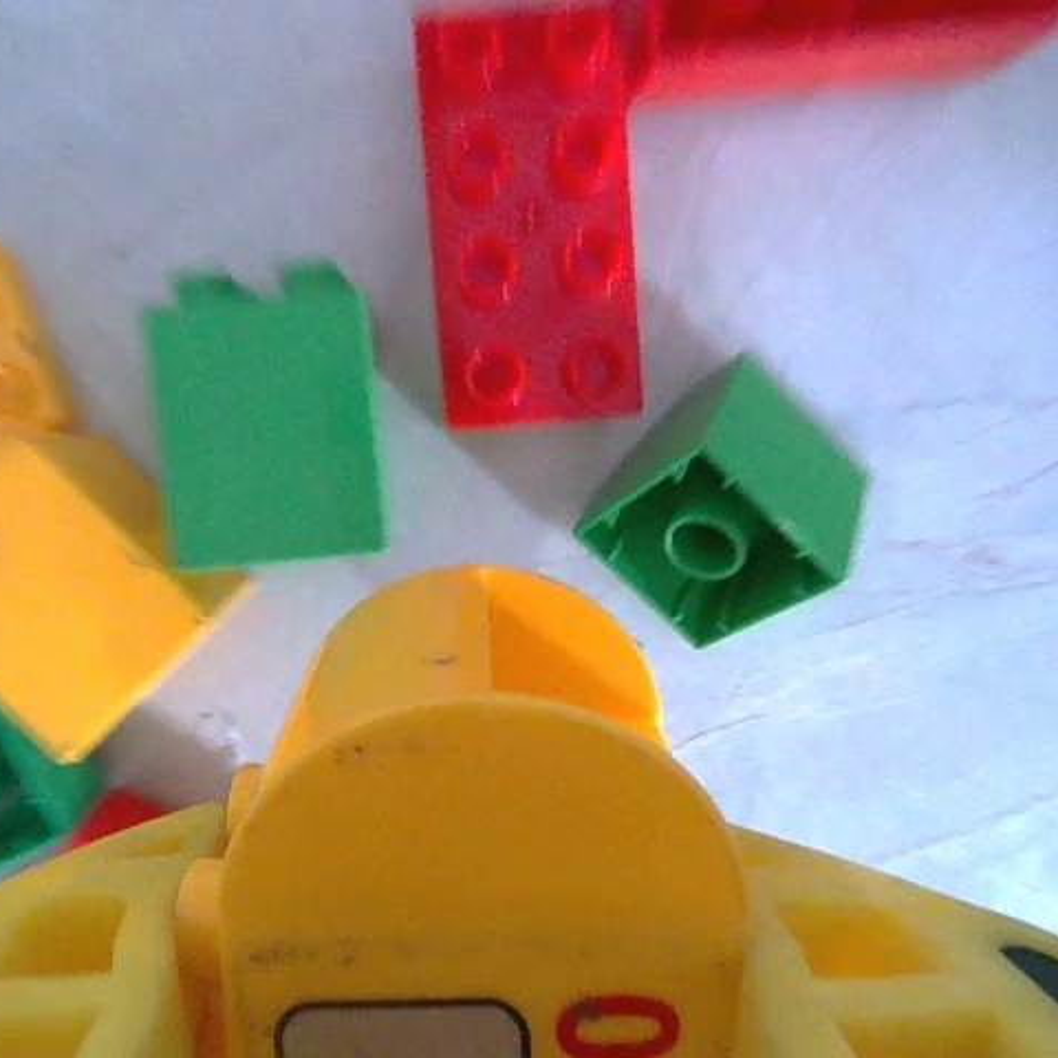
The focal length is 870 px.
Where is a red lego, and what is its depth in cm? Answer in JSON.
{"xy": [521, 87], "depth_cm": 12.8}
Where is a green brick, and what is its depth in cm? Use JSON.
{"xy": [728, 516], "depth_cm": 13.5}
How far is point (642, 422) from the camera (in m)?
0.157
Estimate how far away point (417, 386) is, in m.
0.154
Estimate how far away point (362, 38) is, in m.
0.147
